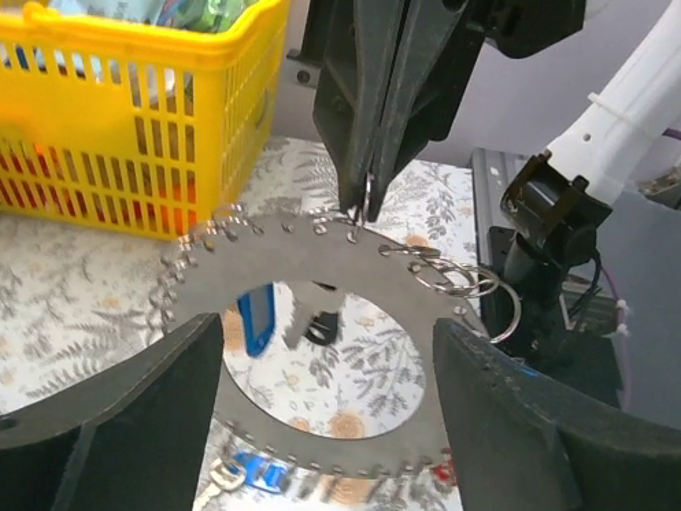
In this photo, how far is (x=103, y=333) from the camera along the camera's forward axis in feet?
1.57

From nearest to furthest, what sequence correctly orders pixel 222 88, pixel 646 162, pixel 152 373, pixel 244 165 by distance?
pixel 152 373 < pixel 222 88 < pixel 244 165 < pixel 646 162

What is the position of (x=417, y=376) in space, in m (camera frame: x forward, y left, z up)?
(0.483, -0.069, -0.108)

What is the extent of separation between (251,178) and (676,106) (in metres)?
0.46

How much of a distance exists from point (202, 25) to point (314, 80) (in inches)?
14.45

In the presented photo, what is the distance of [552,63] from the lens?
715 mm

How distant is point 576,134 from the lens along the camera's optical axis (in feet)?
1.55

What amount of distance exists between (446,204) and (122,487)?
2.110ft

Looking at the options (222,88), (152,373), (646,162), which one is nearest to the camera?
(152,373)

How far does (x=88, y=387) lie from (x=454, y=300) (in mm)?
119

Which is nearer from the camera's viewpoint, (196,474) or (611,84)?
(196,474)

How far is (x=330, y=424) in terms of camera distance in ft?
1.43

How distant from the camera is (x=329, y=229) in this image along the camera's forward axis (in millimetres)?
174

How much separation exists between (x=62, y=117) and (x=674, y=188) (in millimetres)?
768

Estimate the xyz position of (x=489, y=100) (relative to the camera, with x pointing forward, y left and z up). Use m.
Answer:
(0.758, -0.209, 0.217)

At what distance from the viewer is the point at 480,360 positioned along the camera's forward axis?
10.8 centimetres

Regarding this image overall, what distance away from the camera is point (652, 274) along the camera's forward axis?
631 millimetres

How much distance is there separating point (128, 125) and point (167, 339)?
0.40m

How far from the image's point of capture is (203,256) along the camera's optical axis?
0.18 m

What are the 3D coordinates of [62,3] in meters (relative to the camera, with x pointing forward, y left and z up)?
(0.630, 0.331, 0.300)

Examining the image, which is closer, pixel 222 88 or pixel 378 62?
pixel 378 62

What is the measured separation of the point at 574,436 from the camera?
6.9 cm

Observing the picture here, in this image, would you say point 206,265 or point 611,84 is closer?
point 206,265
